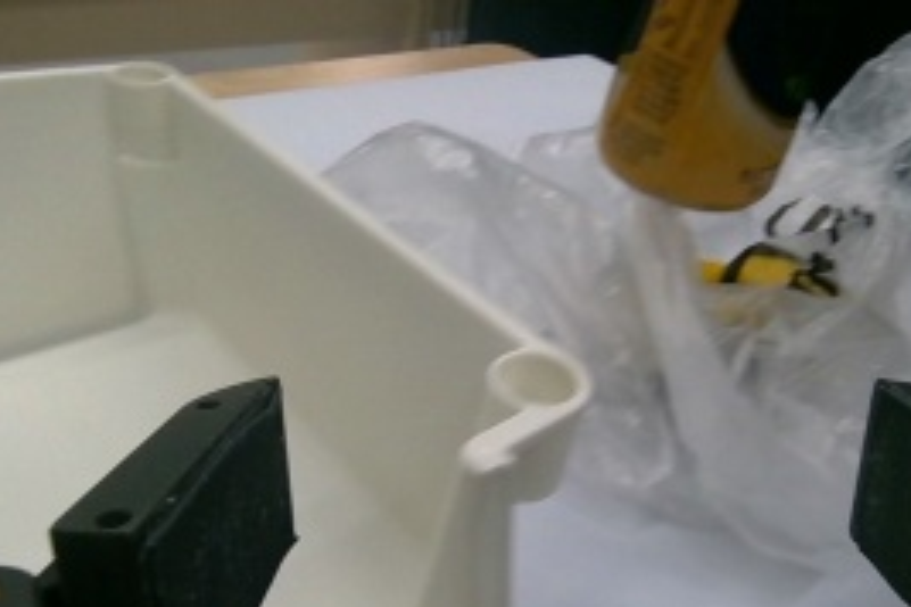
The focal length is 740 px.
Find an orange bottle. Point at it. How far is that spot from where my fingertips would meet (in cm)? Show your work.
Where the fingertips would meet: at (565, 451), depth ≈ 11.2 cm
Orange bottle: at (690, 141), depth ≈ 22.0 cm
Ahead = object depth − fingertip depth = 22.0 − 11.2 = 10.8 cm
Right of the fingertips ≈ 4.8 cm
Down from the fingertips ≈ -8.6 cm
Total distance = √(ahead² + right² + down²) = √(10.8² + 4.8² + (-8.6)²) = 14.6 cm
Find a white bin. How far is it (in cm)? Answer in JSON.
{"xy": [59, 260], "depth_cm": 23.6}
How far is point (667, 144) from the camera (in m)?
0.22
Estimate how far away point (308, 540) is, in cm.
19.8
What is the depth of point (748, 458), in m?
0.22
